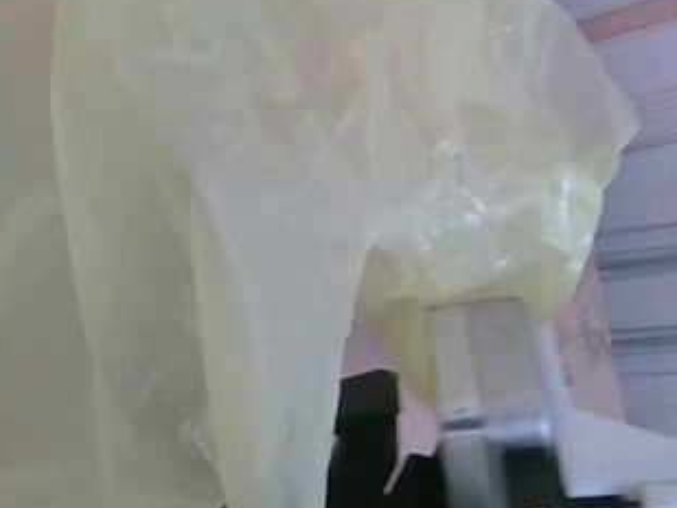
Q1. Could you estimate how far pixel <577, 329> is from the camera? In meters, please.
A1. 0.732

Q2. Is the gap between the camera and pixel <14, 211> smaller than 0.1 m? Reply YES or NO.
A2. NO

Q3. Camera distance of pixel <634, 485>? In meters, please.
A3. 0.171

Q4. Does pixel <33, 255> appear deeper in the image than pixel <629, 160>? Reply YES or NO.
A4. NO

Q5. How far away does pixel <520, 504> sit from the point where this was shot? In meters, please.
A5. 0.177

